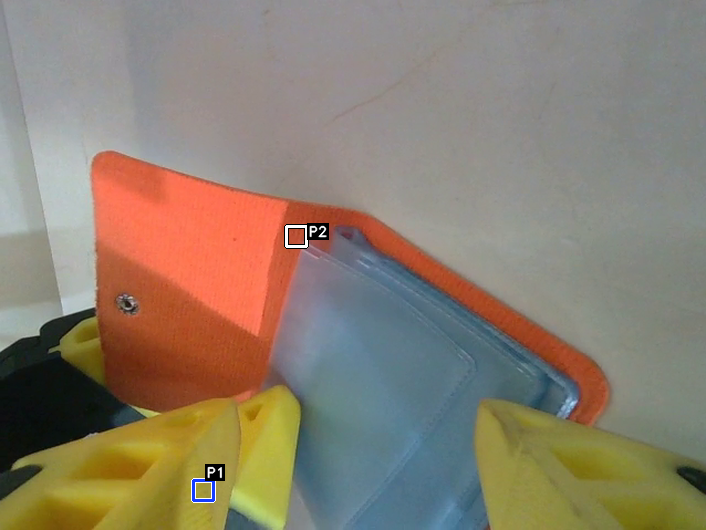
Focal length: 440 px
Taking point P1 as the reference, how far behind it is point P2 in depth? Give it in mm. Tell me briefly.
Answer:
Looks like 49 mm.
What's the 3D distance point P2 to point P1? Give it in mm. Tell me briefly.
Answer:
Around 69 mm.
